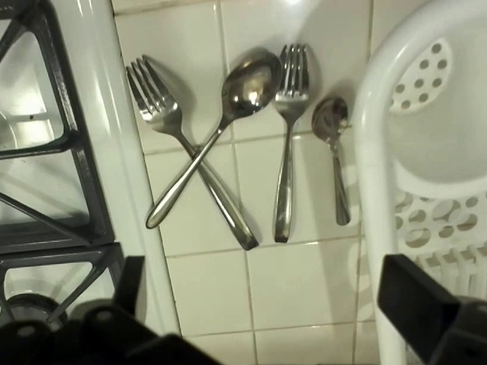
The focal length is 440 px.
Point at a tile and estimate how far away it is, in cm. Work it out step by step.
Pixel: (211, 292)
Edge pixels: (174, 297), (247, 290)
Span in the image = √((247 − 174)² + (297 − 290)²) = 73 px
Actual span ≈ 8.0 cm
Distance from the camera = focal length × actual span / span in the image = 440 × 8.0 / 73 = 48.2 cm
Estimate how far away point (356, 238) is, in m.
0.427
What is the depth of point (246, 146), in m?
0.386
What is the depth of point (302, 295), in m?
0.467
